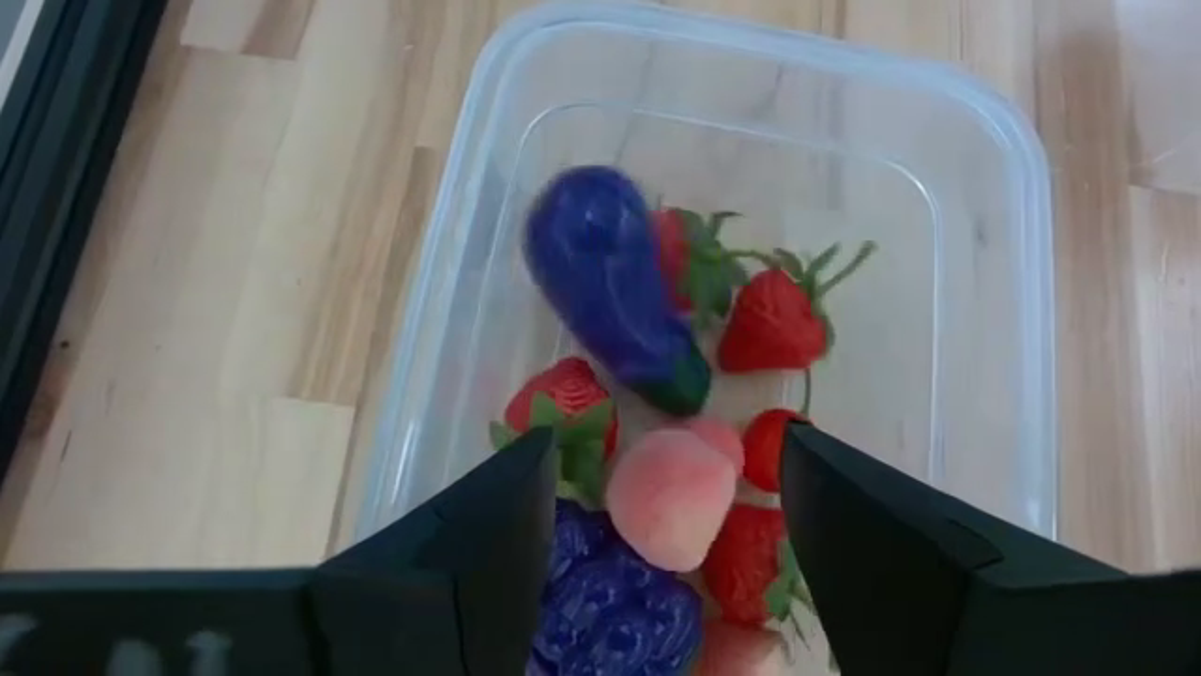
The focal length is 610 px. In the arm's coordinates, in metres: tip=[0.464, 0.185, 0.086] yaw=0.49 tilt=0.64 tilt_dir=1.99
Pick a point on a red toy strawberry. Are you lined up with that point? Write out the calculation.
Red toy strawberry: pixel (777, 337)
Where the gripper would land if lowered straight down: (639, 471)
Gap right in the image ≈ 0.039 m
Gap up in the image ≈ 0.038 m
Image right, in the arm's axes = (cos(yaw), sin(yaw)) = (cos(0.49), sin(0.49)) = (0.882, 0.471)
Image up, in the arm's axes = (-sin(yaw), cos(yaw)) = (-0.471, 0.882)
Move = gap right * image right + gap up * image up = 0.039 * (0.882, 0.471) + 0.038 * (-0.471, 0.882) = (0.017, 0.052) m
Goal = tip + move = (0.464, 0.185) + (0.017, 0.052) = (0.481, 0.237) m
Length of the move = sqrt(0.017^2 + 0.052^2) = 0.055 m
Lined up (within 0.02 m)? 0.055 >= 0.02, so no
